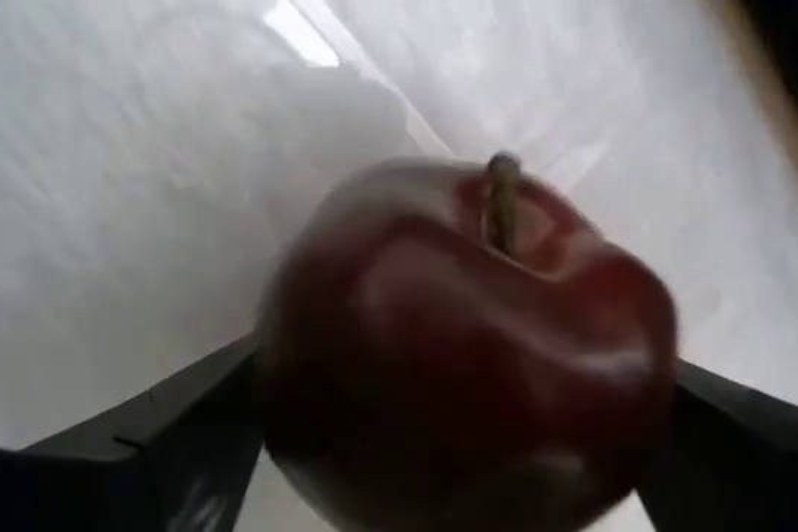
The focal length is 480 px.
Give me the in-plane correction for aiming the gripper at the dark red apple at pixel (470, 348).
Go 0.1 centimeters to the right and 2.2 centimeters up.
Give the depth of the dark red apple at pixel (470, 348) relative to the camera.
I'd estimate 6.6 centimeters.
